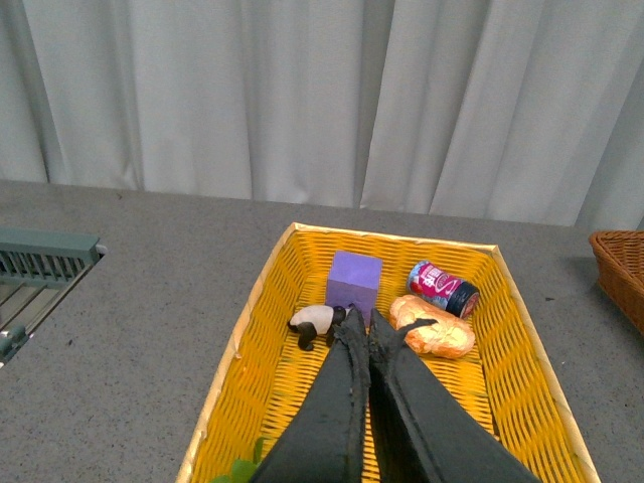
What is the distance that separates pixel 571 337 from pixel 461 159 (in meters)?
0.322

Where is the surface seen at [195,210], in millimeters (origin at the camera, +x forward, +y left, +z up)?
(709, 223, 66)

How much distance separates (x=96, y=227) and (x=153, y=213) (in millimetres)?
92

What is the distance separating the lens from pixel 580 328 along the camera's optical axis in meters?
0.507

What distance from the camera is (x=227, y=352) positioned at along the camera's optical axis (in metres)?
0.357

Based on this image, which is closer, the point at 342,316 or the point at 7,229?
the point at 342,316

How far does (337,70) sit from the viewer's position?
23.88 inches

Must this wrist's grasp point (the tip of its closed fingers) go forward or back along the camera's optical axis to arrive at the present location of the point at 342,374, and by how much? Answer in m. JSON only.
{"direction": "back", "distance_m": 0.028}

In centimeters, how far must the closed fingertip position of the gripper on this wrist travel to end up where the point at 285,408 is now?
31.5

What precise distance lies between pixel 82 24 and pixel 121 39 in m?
0.056

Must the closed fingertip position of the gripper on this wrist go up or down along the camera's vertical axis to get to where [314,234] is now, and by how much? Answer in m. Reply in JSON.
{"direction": "up", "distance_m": 0.037}

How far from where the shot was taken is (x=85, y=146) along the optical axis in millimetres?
715

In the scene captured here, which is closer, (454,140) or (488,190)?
(454,140)

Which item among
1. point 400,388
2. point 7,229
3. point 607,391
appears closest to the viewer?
point 400,388

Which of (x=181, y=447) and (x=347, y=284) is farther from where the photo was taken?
(x=347, y=284)

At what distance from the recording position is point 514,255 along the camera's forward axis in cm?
64.2

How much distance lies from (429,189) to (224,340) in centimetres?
44.8

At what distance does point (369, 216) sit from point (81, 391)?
0.501 metres

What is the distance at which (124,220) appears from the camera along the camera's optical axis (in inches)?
26.37

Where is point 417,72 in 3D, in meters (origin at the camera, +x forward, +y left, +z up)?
(0.596, -0.142, 0.261)

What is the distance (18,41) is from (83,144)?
0.173 meters

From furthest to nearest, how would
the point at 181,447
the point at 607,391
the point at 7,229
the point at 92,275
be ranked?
the point at 7,229
the point at 92,275
the point at 607,391
the point at 181,447

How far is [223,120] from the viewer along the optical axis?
66.7cm

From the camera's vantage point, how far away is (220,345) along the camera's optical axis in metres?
0.456

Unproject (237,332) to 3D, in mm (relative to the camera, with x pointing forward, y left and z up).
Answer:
(378, 79, -80)

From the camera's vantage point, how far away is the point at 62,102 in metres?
0.667

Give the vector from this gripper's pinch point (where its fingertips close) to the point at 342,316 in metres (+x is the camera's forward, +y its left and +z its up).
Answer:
(0.334, -0.012, -0.056)
